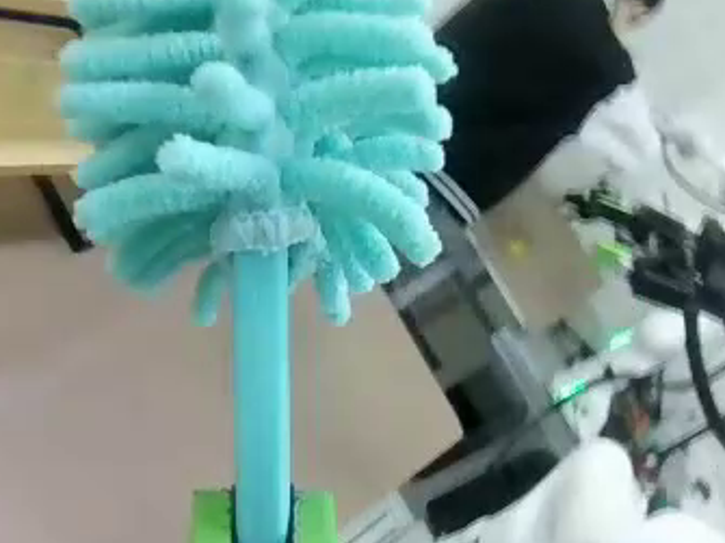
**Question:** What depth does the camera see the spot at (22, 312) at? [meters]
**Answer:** 0.742 meters

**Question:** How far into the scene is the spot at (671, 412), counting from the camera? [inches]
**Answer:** 109.8 inches

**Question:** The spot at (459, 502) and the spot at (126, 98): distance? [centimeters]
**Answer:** 244.1 centimeters

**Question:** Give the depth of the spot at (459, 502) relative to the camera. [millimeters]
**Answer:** 2411 millimeters

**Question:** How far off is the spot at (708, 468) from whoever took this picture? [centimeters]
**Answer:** 294.4 centimeters

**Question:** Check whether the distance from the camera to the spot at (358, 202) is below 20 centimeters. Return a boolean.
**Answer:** True

